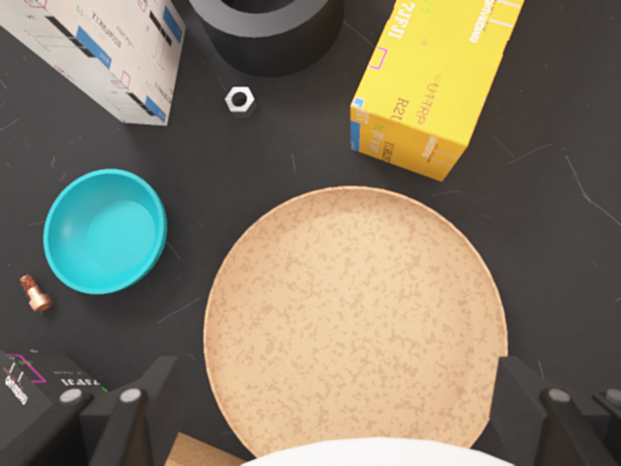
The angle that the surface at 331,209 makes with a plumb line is 64°.
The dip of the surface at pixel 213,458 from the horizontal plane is 90°.
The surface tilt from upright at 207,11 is 90°.
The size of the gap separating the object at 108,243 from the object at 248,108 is 81 mm.
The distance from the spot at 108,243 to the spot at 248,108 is 145 mm.
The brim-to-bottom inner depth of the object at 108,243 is 22 mm.
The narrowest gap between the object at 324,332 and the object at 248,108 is 80 mm.
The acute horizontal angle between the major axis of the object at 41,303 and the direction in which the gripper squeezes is 50°.
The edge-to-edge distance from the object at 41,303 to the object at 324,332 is 123 mm.
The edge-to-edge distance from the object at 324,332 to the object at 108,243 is 43 mm.
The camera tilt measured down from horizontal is 78°.
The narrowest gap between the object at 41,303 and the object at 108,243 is 27 mm.
